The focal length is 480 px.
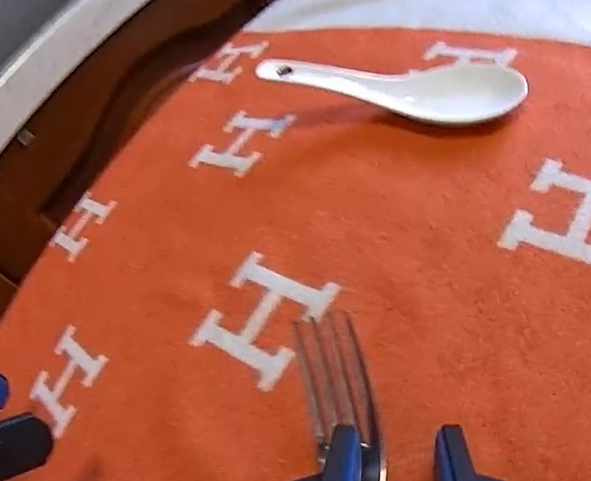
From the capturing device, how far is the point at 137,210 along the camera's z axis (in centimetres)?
26.2

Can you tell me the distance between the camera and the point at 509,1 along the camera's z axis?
0.785ft

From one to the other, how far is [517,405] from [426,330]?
0.04 m

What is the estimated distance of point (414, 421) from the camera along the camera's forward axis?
12.7 centimetres

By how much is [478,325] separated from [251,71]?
0.23m

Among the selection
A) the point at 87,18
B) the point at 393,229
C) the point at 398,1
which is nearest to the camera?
the point at 393,229

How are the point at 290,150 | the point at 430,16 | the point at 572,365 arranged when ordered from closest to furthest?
the point at 572,365 → the point at 290,150 → the point at 430,16

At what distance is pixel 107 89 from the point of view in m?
0.38

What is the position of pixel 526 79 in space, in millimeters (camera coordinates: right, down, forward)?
(100, -77, 192)

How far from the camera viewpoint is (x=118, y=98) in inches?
15.38

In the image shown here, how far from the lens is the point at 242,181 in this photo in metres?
0.23

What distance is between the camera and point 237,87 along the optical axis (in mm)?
296

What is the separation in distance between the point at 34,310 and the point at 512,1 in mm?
336

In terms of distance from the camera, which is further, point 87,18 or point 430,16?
point 87,18

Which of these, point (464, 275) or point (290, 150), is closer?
point (464, 275)

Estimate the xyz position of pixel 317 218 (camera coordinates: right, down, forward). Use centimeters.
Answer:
(0.9, -0.9, 19.2)

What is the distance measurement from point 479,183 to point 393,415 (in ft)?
0.30

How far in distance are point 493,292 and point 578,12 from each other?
0.18m

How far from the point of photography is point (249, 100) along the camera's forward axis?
277 millimetres

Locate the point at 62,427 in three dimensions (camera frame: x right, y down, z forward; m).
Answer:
(-0.114, 0.080, 0.195)

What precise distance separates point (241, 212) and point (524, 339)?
0.442 ft

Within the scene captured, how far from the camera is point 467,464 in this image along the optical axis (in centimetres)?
8.9

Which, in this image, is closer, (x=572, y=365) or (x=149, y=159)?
(x=572, y=365)
